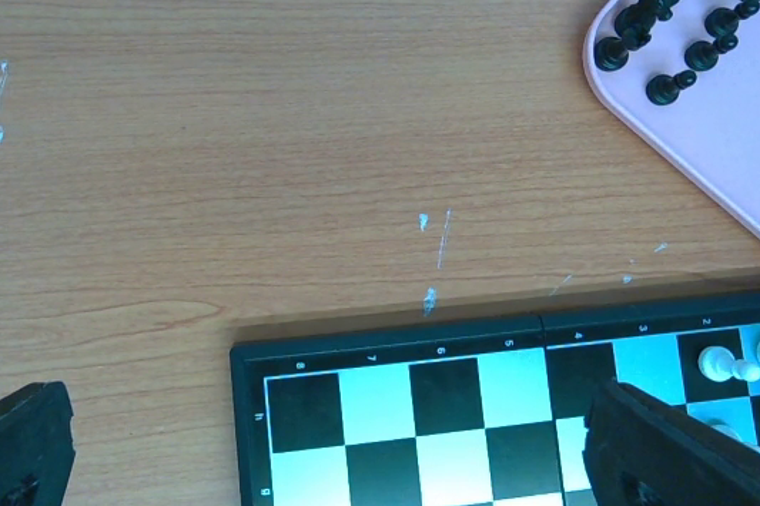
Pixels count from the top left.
> Estimate how far from the lens the white pawn near (719, 364) is. Use cm. A rough figure will do.
25 centimeters
> Estimate how far from the lens the board near (427, 441) is. Use cm. A rough figure will do.
24 centimeters
> Estimate how far from the lens the pink tray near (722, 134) is. Use cm. A rough figure will do.
28 centimeters
> Lining up with the board near (427, 441) — what's the left/right and up/down move for the gripper, in cm? A rough figure will do.
right 4 centimeters, then down 12 centimeters
> Is the white pawn near (719, 364) on the left or right of the gripper as seen in the photo?
right
